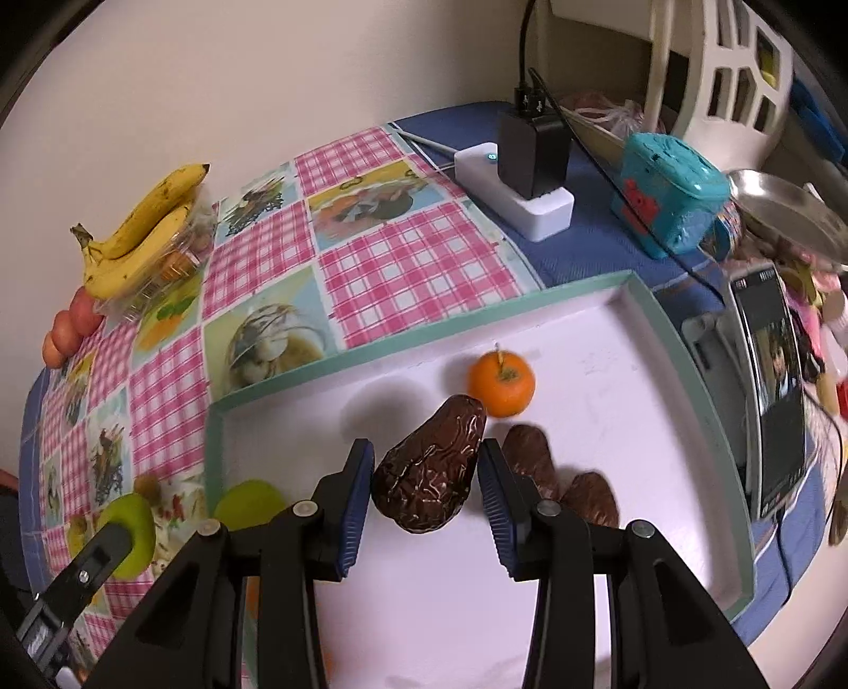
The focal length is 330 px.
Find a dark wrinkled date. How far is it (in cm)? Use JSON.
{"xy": [422, 479], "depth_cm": 10.0}
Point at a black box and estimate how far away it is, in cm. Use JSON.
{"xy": [534, 147], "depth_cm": 16.3}
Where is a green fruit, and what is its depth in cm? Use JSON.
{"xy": [252, 503], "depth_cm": 14.0}
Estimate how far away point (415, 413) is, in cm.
18.1
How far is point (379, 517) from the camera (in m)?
0.159
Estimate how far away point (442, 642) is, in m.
0.123
